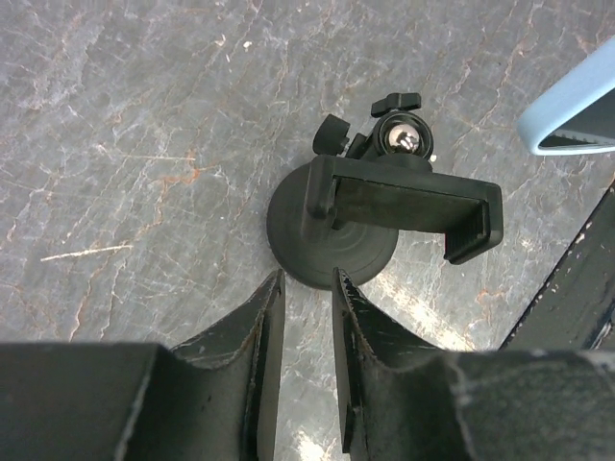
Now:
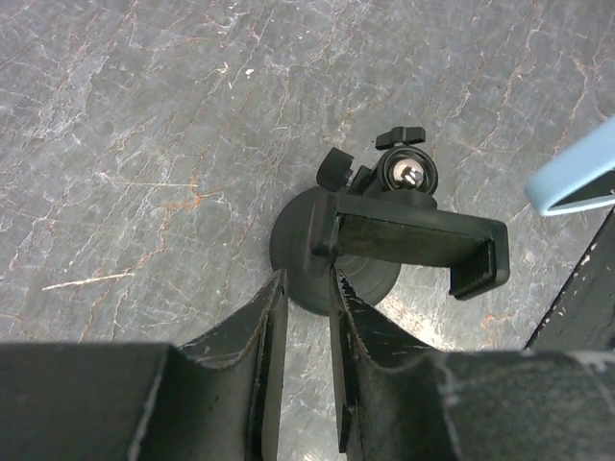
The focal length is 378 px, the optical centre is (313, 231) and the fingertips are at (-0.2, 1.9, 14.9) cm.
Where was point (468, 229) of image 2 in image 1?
[463, 190]
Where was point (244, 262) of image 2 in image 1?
[241, 236]
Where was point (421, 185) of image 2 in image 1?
[416, 150]
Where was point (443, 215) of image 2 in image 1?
[438, 177]
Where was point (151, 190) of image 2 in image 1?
[148, 163]
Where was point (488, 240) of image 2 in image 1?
[482, 202]
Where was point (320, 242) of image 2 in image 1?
[317, 204]
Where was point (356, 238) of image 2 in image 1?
[353, 202]
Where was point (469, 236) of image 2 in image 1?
[464, 198]
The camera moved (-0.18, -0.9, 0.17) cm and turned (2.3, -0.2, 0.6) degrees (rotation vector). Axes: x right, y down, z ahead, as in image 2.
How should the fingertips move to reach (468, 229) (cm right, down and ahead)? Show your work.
Match in image 1: (463, 190)
Lens distortion: small
Corrected for the turn = (463, 190) rotated by (-2.3, 0.2, -0.6) degrees = (464, 204)
Disparity in y = 204 - 229 = -25 px
Pixels from centre = 204 - 231 = -27 px
Depth = (focal length * move down - pixels from centre * move ahead) / disparity = (378 * (-0.9) - (-27) * 0.17) / (-25) = (-340.2 - (-4.59)) / (-25) = -335.61 / (-25) = 13.4 cm
Right of the camera = (x - centre x) * depth / focal length = (468 - 313) * 13.4 / 378 = 5.5 cm
Down from the camera = (y - centre y) * depth / focal length = (229 - 231) * 13.4 / 378 = -0.1 cm
From the fingertips = (right, down, depth) - fingertips = (5.5, -0.1, 13.4) - (-0.2, 1.9, 14.9) = (5.7, -2.0, -1.5) cm
Between the fingers? no
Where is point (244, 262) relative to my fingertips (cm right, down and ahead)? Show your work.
Match in image 1: (241, 236)
Lens distortion: small, but the parallax is too slight for a reliable depth
Depth by eye ~ 31.4 cm
Right of the camera = (x - centre x) * depth / focal length = (244 - 313) * 31.4 / 378 = -5.7 cm
Down from the camera = (y - centre y) * depth / focal length = (262 - 231) * 31.4 / 378 = 2.6 cm
From the fingertips = (right, down, depth) - fingertips = (-5.7, 2.6, 31.4) - (-0.2, 1.9, 14.9) = (-5.5, 0.7, 16.5) cm
Between the fingers? no
